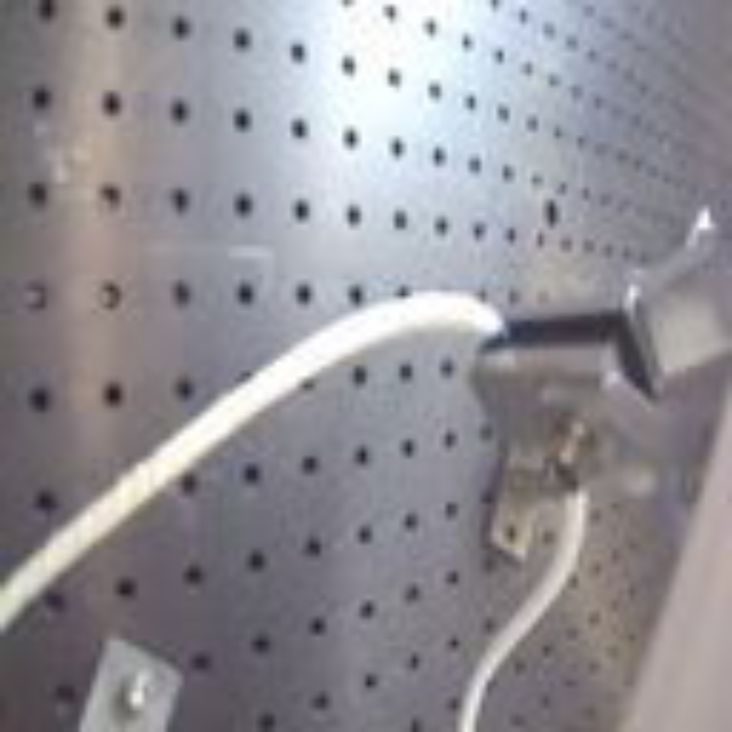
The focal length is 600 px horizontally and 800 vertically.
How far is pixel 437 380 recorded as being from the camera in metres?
0.270

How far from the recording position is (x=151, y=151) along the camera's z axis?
0.193 metres

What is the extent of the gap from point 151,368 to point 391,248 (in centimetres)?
11.0

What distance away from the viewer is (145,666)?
185mm

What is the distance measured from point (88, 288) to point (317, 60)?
4.57 inches

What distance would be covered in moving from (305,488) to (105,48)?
142 millimetres

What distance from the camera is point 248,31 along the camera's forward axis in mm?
215

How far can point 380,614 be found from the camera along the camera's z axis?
0.249 meters

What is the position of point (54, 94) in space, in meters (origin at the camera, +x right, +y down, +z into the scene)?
(-0.104, -0.068, 0.172)

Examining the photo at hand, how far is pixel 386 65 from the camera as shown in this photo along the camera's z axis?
0.255 metres

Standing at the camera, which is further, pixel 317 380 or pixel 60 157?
pixel 317 380

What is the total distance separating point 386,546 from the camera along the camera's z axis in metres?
0.251

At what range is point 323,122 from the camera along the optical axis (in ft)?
0.771

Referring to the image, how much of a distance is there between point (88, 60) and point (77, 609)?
138mm

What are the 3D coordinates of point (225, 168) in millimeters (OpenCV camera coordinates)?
(-53, -55, 210)

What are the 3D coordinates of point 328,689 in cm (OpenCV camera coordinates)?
(-1.7, 9.8, 23.3)

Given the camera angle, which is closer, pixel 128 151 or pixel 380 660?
pixel 128 151

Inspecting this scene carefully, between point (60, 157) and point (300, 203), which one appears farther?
point (300, 203)

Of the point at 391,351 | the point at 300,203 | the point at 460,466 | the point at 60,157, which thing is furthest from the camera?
the point at 460,466

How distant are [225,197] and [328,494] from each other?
94 millimetres

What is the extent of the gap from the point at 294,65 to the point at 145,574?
0.155 m

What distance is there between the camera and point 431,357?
26.8cm

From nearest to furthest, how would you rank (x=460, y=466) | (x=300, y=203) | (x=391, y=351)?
(x=300, y=203) < (x=391, y=351) < (x=460, y=466)
